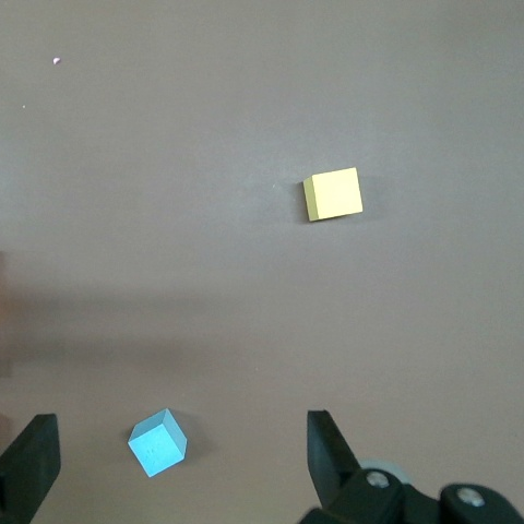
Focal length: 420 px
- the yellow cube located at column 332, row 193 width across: 0.072 m
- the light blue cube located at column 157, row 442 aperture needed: 0.073 m
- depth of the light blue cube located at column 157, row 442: 0.596 m
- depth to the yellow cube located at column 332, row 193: 0.550 m
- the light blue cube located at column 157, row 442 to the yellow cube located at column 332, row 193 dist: 0.419 m
